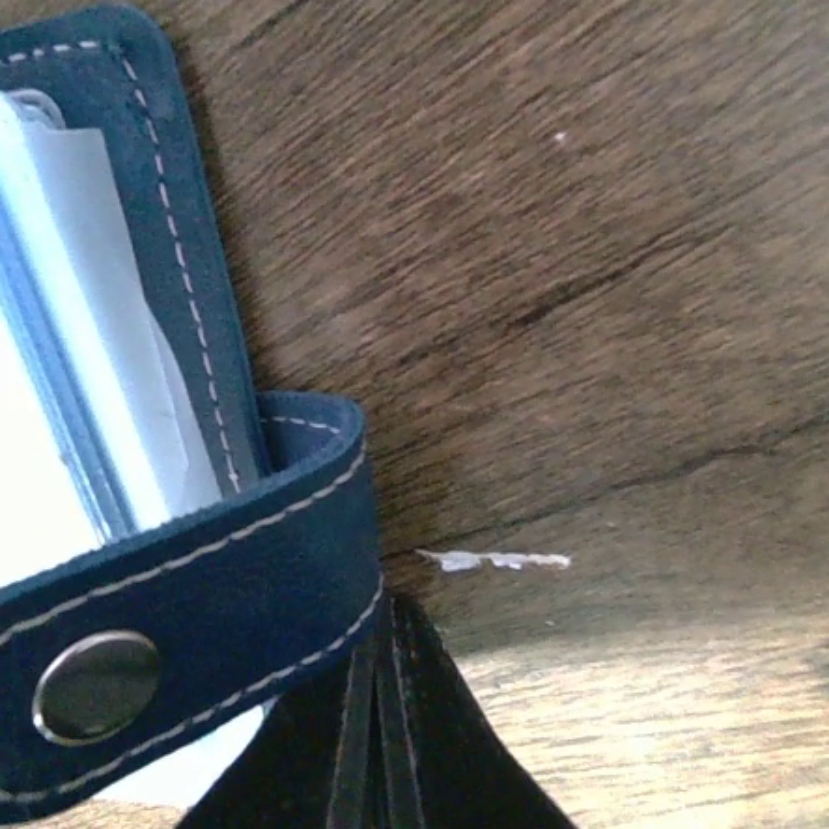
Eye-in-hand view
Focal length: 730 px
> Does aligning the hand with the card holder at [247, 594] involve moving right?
No.
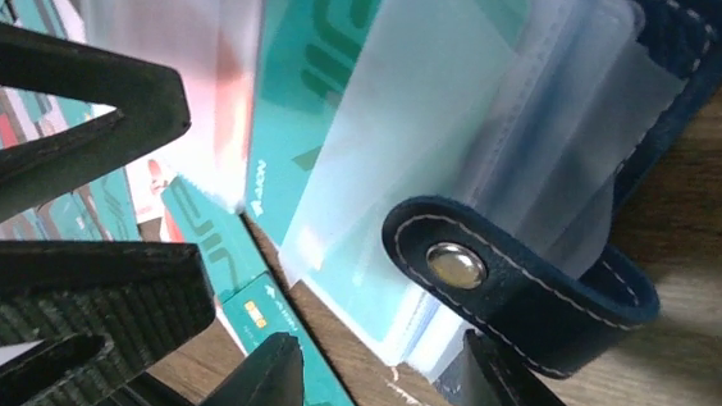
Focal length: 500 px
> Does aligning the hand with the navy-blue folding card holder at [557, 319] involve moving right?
Yes.
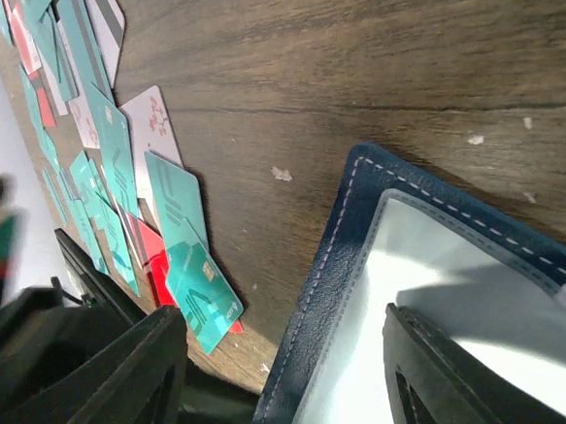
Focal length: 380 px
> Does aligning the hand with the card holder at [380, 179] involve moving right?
Yes.
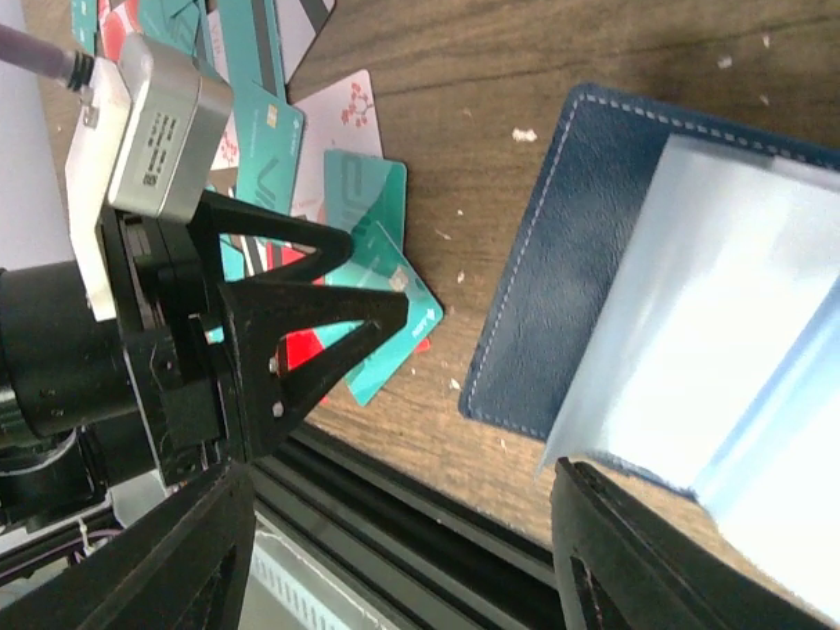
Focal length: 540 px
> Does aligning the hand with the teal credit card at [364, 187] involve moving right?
No.
